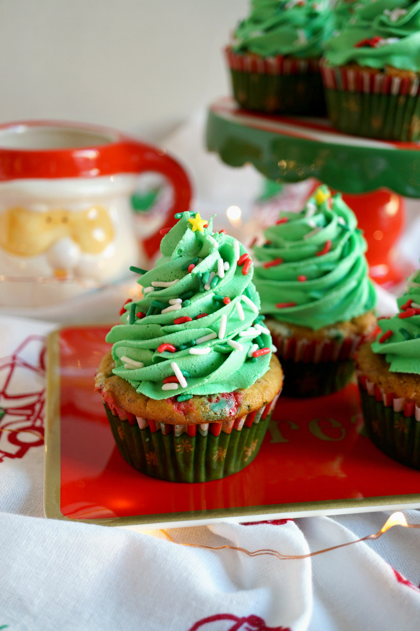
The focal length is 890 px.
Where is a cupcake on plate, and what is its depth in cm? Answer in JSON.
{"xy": [190, 361], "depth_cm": 32.4}
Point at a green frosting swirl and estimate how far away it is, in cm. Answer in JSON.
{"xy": [193, 305], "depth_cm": 32.5}
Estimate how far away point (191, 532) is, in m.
0.324
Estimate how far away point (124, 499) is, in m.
0.325
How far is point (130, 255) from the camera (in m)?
0.509
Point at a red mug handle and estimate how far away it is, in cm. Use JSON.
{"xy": [171, 173], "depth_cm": 52.3}
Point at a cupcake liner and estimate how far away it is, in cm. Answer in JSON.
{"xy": [189, 444], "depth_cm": 33.4}
